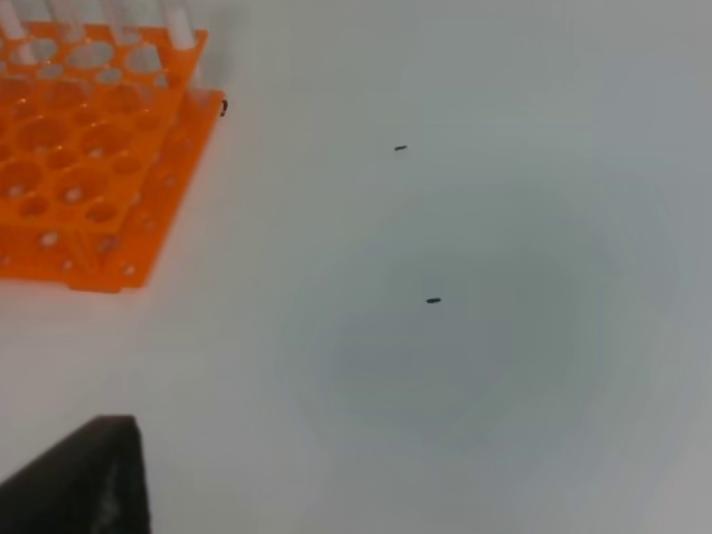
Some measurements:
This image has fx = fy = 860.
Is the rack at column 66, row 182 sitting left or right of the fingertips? The rack at column 66, row 182? left.
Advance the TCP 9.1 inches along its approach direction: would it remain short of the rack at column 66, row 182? Yes
